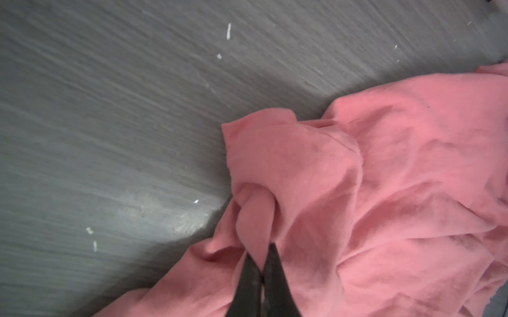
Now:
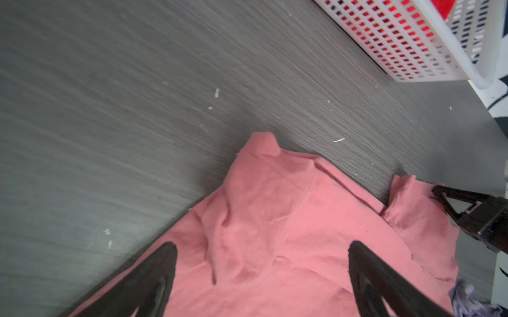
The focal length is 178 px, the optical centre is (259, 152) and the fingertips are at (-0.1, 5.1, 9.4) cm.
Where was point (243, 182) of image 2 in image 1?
[275, 168]
